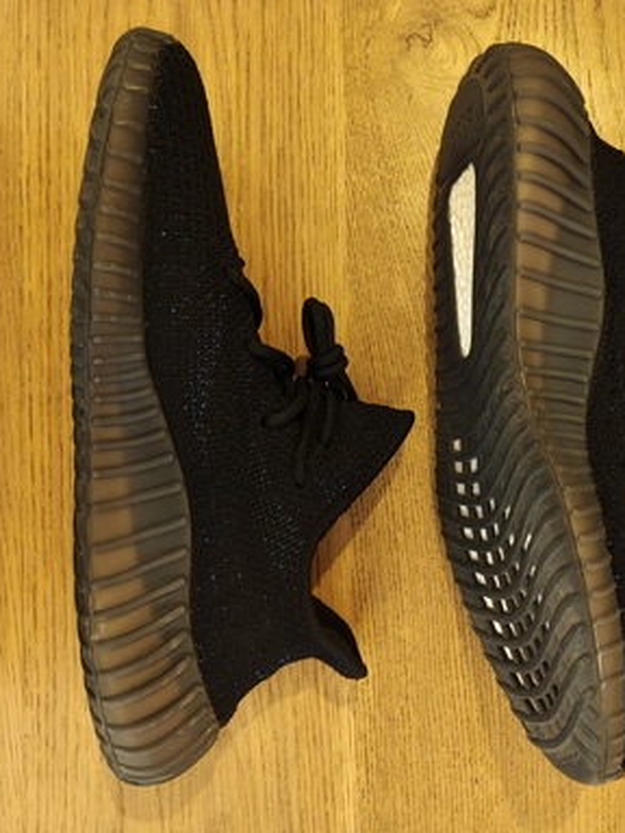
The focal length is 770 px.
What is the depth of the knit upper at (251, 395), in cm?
32.1
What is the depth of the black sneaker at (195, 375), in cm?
31.8
